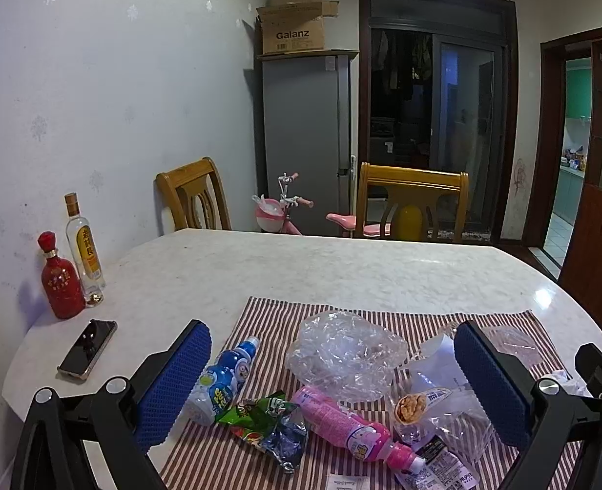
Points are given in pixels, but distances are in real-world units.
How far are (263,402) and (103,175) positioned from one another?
32.21 inches

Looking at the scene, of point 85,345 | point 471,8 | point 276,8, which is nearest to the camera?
point 85,345

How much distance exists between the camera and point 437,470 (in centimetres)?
24.8

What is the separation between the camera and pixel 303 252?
84.0 centimetres

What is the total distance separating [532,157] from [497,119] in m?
0.53

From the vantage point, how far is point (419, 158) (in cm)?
262.4

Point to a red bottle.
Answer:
[59,280]

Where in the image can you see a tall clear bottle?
(84,246)

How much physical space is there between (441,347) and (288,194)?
1821 mm

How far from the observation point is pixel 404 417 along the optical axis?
302mm

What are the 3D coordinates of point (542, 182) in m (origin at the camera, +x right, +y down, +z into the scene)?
(2.361, -0.607, 2.213)

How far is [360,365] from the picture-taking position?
1.225 ft

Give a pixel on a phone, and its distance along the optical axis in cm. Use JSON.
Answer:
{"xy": [87, 349], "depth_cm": 44.5}

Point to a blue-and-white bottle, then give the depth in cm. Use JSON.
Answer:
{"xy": [223, 381], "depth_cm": 37.0}

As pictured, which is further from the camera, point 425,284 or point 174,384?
point 425,284

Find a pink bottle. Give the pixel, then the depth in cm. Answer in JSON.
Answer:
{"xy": [352, 432], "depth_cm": 29.3}

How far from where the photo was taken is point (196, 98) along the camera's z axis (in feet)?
4.00

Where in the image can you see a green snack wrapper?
(267, 425)

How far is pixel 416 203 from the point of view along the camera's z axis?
3.366 ft

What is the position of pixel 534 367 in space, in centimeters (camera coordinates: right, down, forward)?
(39.4, 21.7, 37.1)

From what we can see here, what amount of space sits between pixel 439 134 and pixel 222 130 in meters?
1.97

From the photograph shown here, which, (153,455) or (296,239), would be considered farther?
(296,239)

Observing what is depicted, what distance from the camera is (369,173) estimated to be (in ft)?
3.45
